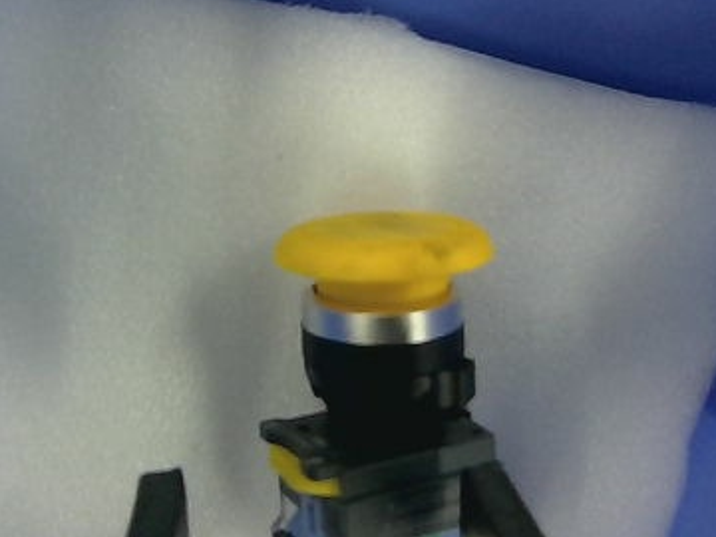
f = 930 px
max dimension of the yellow-capped button seen at (366, 259) - 4 centimetres.
the yellow-capped button seen at (366, 259) z-depth - 16 centimetres.
